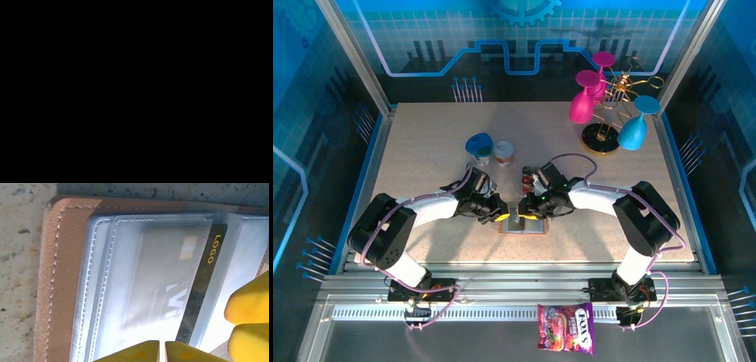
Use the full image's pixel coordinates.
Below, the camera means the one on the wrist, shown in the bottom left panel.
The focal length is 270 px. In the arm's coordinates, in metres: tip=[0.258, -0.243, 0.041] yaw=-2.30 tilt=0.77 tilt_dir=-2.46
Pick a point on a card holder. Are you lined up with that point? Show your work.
Card holder: pixel (52, 299)
Going straight down, the gripper lands at: (124, 320)
Gap right in the image ≈ -0.023 m
Gap up in the image ≈ 0.024 m
Image right, in the arm's axes = (cos(yaw), sin(yaw)) = (cos(-2.30), sin(-2.30)) = (-0.666, -0.746)
Image up, in the arm's axes = (-sin(yaw), cos(yaw)) = (0.746, -0.666)
Move = gap right × image right + gap up × image up = -0.023 × (-0.666, -0.746) + 0.024 × (0.746, -0.666) = (0.033, 0.001) m
New position = tip + move = (0.258, -0.243) + (0.033, 0.001) = (0.291, -0.242) m
Length of the move = √(0.033² + 0.001²) = 0.033 m
Lined up (within 0.02 m)? 0.033 ≥ 0.02, so no
